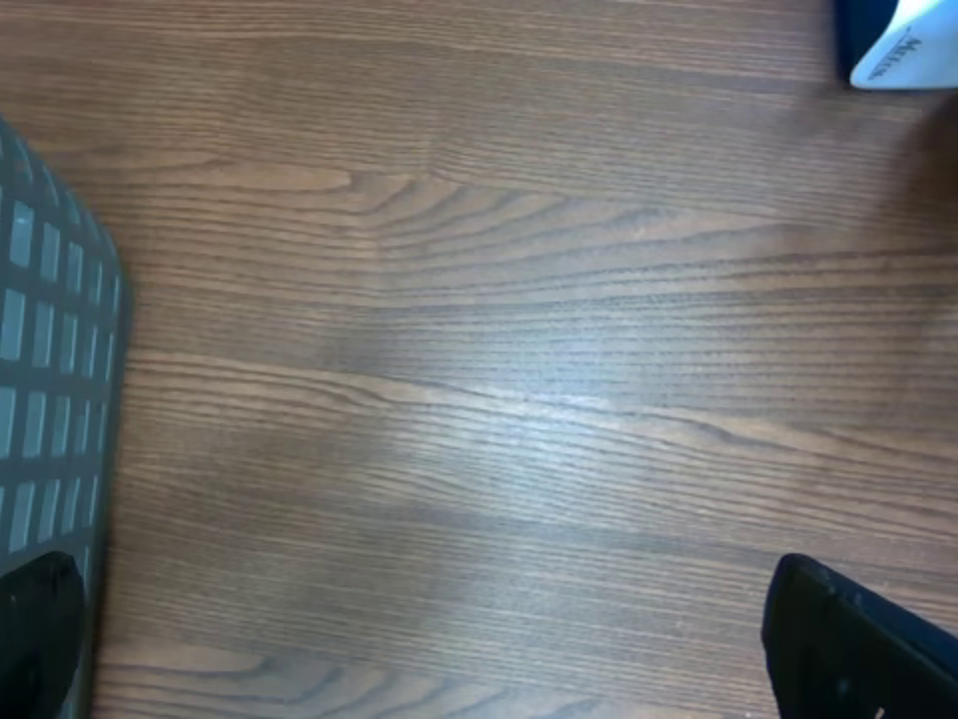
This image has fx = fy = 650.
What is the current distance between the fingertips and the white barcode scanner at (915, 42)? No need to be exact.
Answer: Distance is 43 cm.
